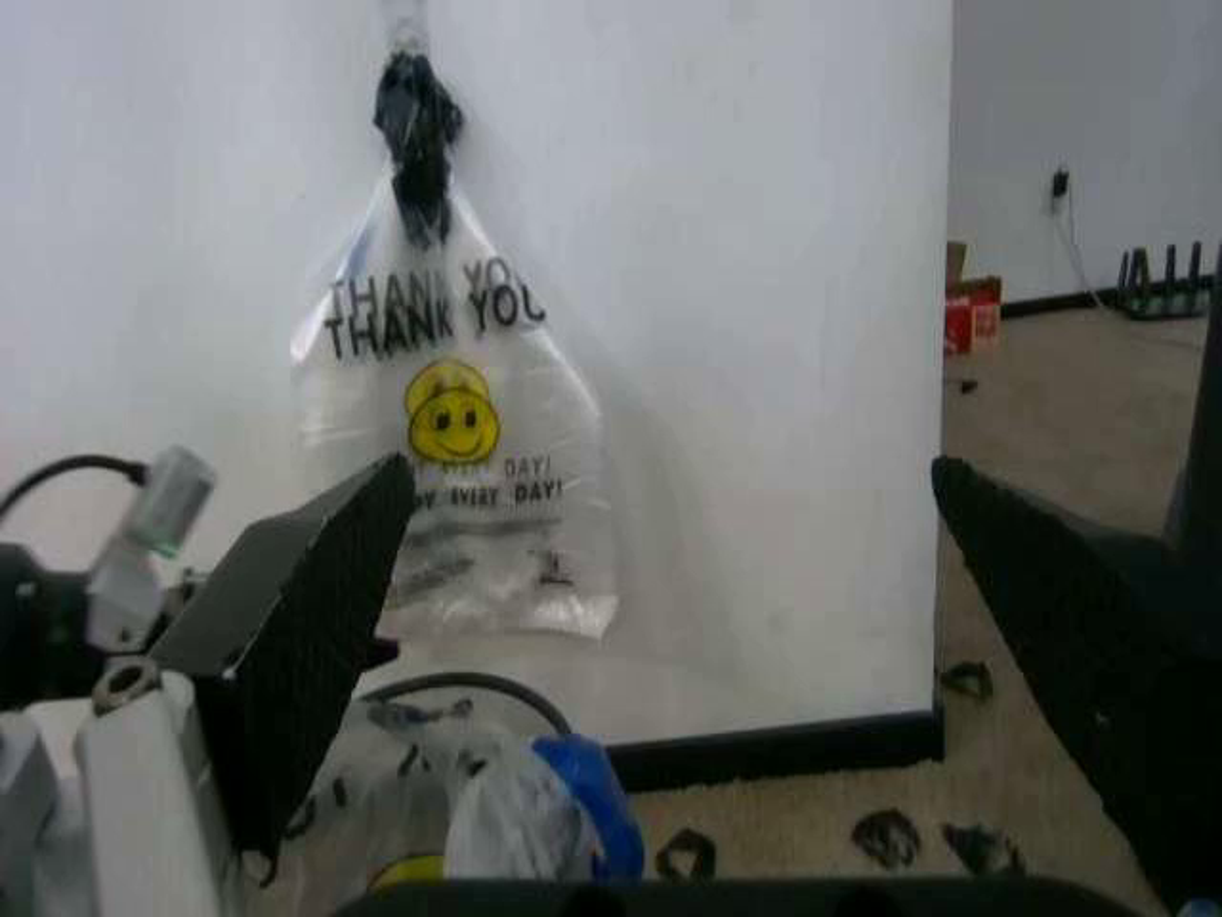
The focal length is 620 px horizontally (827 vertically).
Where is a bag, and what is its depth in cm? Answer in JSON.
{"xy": [426, 358], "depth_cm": 62.9}
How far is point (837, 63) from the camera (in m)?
0.579
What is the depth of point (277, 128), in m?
0.603
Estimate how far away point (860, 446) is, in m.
0.656
